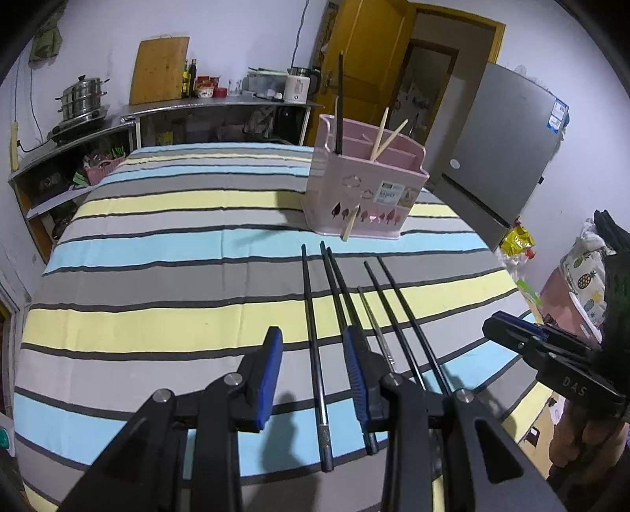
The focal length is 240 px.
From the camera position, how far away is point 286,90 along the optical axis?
1143mm

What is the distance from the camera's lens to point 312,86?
117.3cm

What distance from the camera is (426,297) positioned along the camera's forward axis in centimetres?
27.6

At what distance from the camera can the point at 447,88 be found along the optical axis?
1990 millimetres

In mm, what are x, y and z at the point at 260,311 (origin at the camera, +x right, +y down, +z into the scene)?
(-47, 37, 215)

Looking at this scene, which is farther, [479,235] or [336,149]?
[479,235]

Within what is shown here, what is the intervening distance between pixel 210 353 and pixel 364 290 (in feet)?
0.559

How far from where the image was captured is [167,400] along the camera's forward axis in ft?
0.202

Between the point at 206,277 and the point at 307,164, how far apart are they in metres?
0.354

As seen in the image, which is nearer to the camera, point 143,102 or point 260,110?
point 143,102

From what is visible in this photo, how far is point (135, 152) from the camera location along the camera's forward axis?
0.443 meters

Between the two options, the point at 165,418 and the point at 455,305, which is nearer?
the point at 165,418

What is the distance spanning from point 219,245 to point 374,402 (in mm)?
237

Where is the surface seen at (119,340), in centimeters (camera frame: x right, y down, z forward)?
(-16.8, 6.1, 15.5)

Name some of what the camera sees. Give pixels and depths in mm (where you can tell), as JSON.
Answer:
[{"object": "pink utensil basket", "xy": [366, 193], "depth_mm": 288}, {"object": "wooden chopstick", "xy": [351, 223], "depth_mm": 311}, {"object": "striped cloth", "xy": [158, 244], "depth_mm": 237}, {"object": "black chopstick", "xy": [340, 102]}]

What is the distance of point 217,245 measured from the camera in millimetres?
257

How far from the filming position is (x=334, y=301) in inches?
9.55

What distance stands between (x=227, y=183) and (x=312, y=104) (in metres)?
1.258
